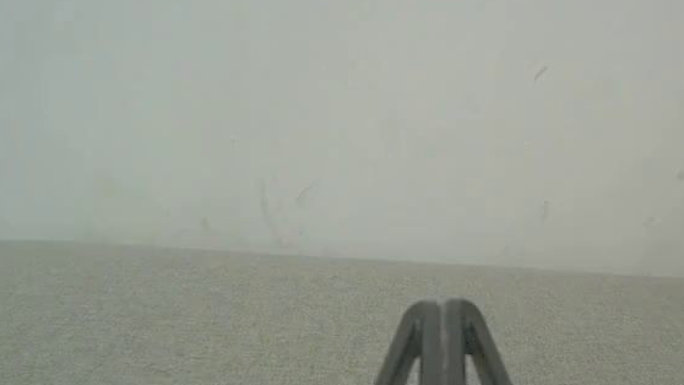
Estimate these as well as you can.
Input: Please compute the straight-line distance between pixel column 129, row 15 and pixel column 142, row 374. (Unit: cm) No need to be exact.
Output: About 33 centimeters apart.
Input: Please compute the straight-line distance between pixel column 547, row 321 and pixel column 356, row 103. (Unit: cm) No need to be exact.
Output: About 27 centimeters apart.
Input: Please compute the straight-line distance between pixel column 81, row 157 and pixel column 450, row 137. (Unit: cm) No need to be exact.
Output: About 33 centimeters apart.
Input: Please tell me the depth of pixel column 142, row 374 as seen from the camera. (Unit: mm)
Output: Pixel column 142, row 374 sits about 318 millimeters away.
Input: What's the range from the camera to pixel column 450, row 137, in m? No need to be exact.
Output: I'd estimate 0.55 meters.
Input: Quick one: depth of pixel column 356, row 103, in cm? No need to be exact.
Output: That's 55 centimeters.
